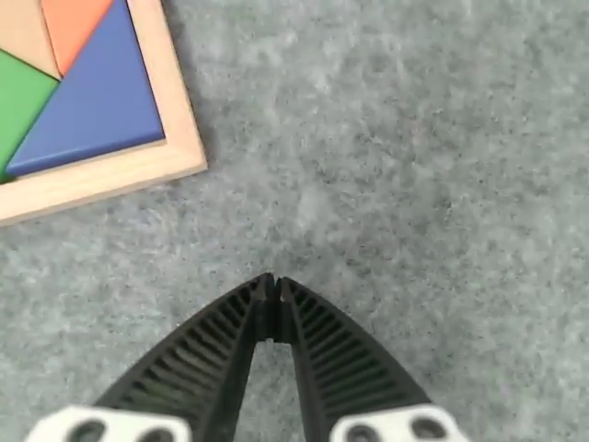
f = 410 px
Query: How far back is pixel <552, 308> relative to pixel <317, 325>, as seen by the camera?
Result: Approximately 4.2cm
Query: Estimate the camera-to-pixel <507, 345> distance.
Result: Approximately 14.4cm
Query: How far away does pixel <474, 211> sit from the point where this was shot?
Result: Approximately 14.8cm
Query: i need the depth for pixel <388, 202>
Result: Approximately 14.5cm
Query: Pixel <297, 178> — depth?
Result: Approximately 14.3cm
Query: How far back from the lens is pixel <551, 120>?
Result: Approximately 15.5cm
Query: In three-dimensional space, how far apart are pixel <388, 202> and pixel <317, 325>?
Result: Approximately 5.8cm
